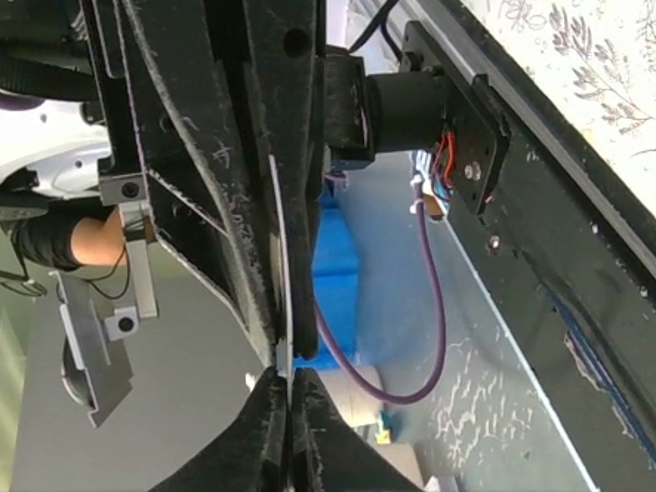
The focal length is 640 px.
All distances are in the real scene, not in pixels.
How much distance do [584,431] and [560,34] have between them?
235mm

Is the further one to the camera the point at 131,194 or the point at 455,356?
the point at 455,356

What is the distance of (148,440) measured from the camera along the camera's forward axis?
242.3cm

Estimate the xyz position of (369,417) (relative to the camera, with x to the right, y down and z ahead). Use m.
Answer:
(0.053, 0.223, 0.824)

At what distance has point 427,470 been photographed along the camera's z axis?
2.195 ft

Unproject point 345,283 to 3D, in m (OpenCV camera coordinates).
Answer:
(0.022, 0.051, 0.843)

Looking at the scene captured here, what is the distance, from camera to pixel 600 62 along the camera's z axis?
35.4cm

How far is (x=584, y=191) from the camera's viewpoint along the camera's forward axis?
0.376 m

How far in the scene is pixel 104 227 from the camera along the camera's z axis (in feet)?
2.834

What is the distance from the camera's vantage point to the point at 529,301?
437 mm

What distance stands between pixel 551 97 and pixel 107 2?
29.5 cm

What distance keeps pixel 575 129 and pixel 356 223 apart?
18.90 inches

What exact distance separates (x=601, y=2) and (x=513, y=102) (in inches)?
3.91

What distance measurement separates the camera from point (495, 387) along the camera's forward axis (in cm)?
49.7

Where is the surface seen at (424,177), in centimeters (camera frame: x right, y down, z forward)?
(8.8, -6.2, 60.1)

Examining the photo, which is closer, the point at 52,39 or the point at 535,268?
the point at 52,39

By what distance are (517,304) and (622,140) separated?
0.150 metres

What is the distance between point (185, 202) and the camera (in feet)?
0.622

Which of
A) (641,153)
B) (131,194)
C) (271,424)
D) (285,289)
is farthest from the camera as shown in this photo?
(641,153)

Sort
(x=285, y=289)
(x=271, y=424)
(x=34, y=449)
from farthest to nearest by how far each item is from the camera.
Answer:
(x=34, y=449), (x=285, y=289), (x=271, y=424)

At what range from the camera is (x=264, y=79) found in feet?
0.551

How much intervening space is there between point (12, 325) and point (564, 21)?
329.9cm

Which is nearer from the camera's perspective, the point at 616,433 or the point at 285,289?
the point at 285,289
